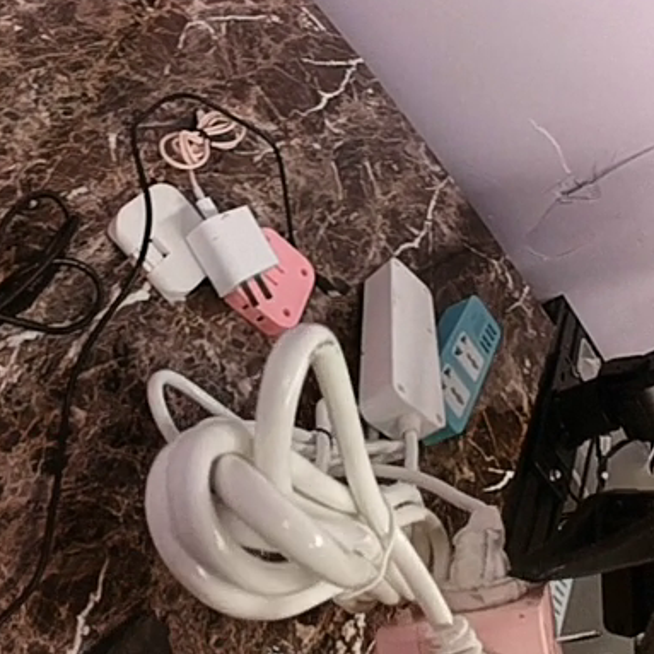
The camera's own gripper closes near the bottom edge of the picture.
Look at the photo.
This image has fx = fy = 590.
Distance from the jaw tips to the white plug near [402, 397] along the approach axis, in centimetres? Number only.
26.9
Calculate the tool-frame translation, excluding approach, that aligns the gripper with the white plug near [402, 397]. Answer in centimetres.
left 0.5; down 10.1
